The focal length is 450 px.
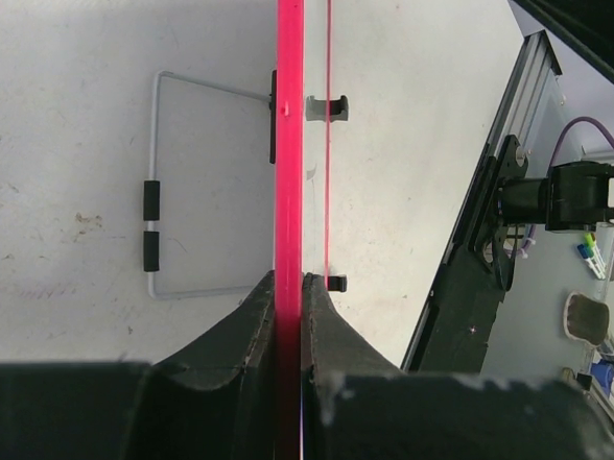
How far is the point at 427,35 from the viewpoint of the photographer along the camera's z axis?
51.5 cm

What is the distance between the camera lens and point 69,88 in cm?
26.8

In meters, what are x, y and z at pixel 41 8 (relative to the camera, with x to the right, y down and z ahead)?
(-0.153, -0.127, 0.257)

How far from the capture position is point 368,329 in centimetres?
45.4

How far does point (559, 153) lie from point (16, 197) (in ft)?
2.674

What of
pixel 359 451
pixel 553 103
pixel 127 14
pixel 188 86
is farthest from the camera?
pixel 553 103

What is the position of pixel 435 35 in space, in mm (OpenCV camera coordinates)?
(151, -227, 525)

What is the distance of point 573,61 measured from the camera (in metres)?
0.734

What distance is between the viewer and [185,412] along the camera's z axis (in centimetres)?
4.5

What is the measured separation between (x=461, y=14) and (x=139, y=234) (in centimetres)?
48.6

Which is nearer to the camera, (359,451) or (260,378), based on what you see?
(359,451)

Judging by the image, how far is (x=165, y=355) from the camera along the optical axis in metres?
0.313

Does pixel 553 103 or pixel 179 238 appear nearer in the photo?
pixel 179 238

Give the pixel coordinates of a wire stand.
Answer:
[152,199]

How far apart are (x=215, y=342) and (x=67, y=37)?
258mm

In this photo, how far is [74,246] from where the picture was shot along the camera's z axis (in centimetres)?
27.3

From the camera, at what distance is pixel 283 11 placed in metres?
0.105

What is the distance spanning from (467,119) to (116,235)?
0.460m
